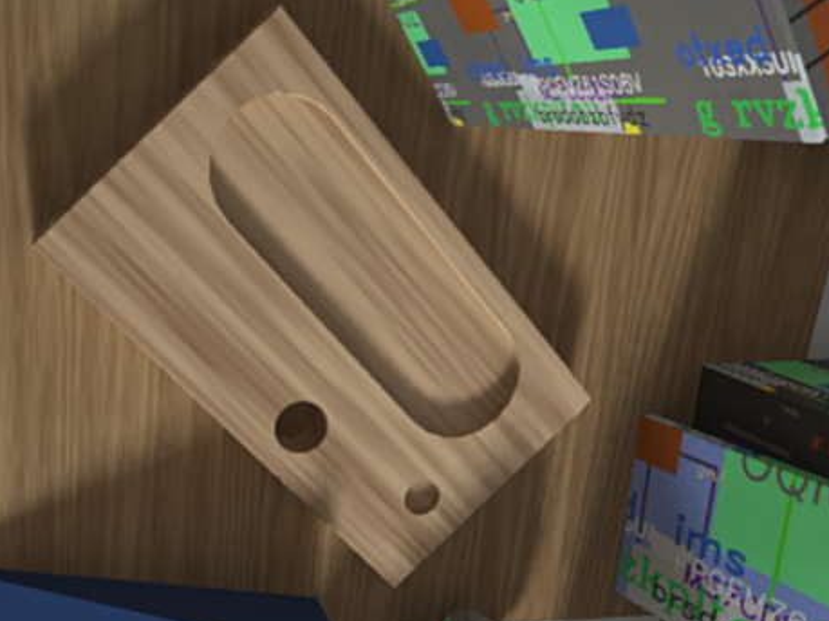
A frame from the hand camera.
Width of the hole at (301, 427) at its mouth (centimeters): 1.9cm
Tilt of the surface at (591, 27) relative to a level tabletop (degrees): 90°
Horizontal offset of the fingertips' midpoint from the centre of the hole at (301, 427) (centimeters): 6.7cm
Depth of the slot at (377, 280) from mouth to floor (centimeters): 0.5cm
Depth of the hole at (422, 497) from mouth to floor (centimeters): 0.4cm
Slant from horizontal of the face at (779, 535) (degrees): 77°
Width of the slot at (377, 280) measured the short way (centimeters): 4.5cm
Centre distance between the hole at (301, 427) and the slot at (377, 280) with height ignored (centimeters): 5.5cm
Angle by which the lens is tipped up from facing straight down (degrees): 24°
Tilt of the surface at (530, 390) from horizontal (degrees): 0°
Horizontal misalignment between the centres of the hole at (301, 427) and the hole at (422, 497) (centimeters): 5.4cm
